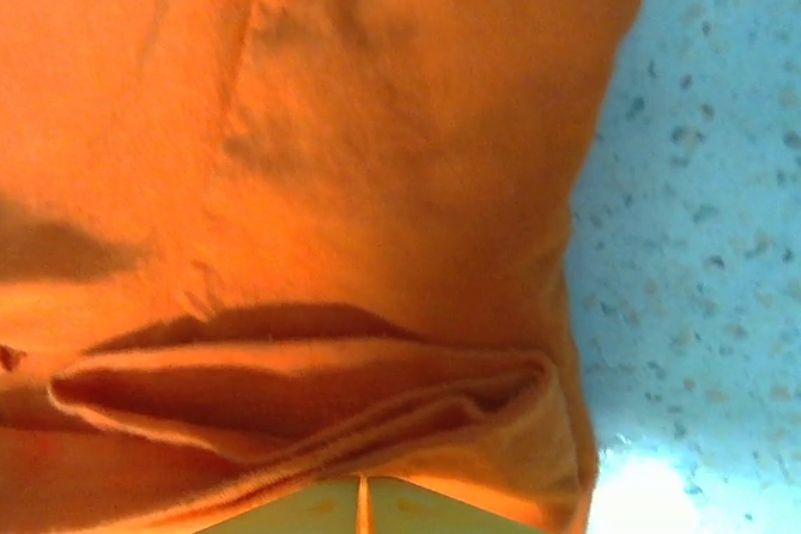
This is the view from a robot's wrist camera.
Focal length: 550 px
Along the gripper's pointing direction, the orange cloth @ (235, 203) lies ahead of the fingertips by 3.2 cm.
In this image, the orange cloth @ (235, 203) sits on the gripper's left.
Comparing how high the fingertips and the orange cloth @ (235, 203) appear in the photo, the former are lower.
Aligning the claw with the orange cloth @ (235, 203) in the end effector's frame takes 2.4 cm to the left and 4.2 cm up.
